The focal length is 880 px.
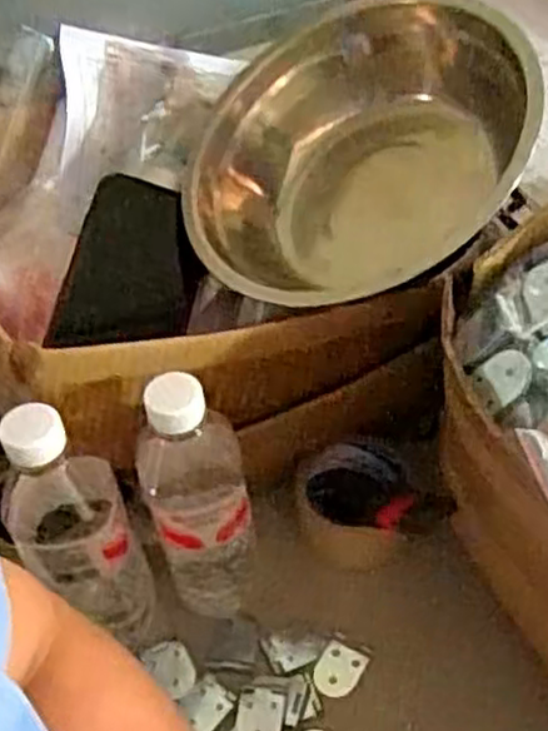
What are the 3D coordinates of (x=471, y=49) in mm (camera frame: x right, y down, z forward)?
(142, -226, 624)

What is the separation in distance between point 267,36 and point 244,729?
1.703ft

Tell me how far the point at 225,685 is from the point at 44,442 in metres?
0.24

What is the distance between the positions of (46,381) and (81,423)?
0.152 feet

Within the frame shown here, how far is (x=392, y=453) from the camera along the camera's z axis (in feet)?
2.24

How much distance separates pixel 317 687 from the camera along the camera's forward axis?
1.980ft

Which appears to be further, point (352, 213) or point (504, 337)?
point (352, 213)

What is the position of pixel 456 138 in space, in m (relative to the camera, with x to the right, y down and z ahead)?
(0.135, -0.166, 0.640)

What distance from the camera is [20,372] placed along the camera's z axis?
51.7cm

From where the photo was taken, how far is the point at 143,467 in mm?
547

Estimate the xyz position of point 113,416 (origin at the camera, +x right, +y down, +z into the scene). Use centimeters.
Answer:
(-9.8, 3.2, 55.8)

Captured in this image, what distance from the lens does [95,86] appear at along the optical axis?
700 millimetres

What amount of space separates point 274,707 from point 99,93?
1.546 feet

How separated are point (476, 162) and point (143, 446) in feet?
1.00

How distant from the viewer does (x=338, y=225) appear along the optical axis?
25.96 inches

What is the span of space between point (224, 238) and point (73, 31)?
202mm

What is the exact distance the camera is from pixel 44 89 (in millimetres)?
694

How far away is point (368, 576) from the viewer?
65.1 centimetres

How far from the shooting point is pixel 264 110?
2.128ft

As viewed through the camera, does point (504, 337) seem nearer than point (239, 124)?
Yes

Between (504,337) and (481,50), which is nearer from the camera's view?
(504,337)
